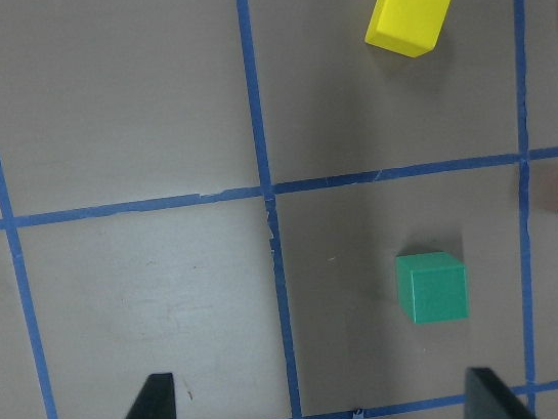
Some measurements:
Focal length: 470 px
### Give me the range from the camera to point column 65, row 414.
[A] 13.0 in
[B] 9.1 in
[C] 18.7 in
[C]

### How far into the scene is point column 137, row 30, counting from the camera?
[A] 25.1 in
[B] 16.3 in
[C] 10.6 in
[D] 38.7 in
[B]

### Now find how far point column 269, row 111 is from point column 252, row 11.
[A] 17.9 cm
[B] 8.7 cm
[B]

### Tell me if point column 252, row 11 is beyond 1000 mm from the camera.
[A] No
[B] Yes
[A]

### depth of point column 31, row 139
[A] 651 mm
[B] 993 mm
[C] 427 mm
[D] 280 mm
[C]

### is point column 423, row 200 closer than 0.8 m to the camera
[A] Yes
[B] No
[A]

